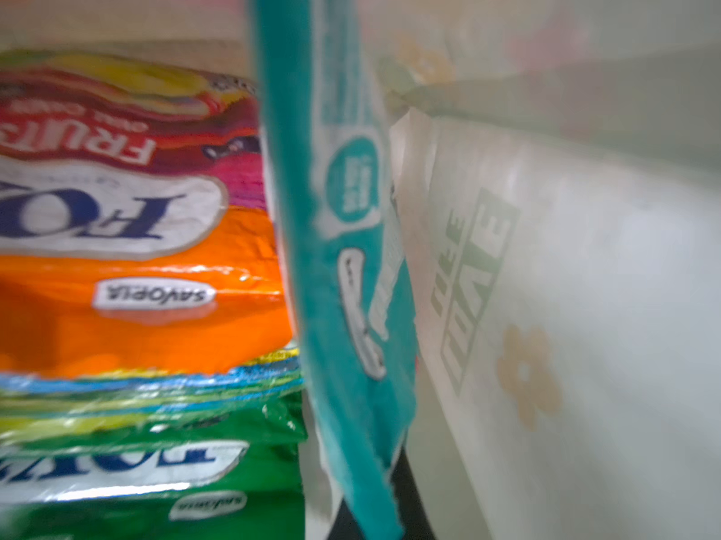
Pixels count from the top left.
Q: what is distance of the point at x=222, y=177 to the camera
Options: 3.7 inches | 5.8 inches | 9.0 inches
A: 3.7 inches
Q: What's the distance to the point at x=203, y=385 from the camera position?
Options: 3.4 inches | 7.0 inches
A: 3.4 inches
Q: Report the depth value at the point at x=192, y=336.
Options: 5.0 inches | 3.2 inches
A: 3.2 inches
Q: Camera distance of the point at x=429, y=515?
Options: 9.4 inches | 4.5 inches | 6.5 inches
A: 6.5 inches
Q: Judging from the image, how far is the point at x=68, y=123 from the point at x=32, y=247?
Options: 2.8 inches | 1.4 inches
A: 1.4 inches
